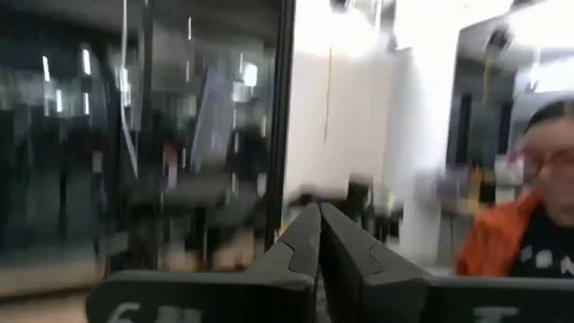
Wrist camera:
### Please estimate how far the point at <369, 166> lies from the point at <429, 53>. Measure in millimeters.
About 1365 millimeters, straight-line.

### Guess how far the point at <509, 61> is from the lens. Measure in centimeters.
394.6 centimeters, roughly.

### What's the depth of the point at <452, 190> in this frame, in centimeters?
The point at <452, 190> sits about 307.1 centimeters away.

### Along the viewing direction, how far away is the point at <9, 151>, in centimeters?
That's 96.3 centimeters.

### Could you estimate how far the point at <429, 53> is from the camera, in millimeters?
It's about 3091 millimeters away.

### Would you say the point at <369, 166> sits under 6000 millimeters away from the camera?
yes

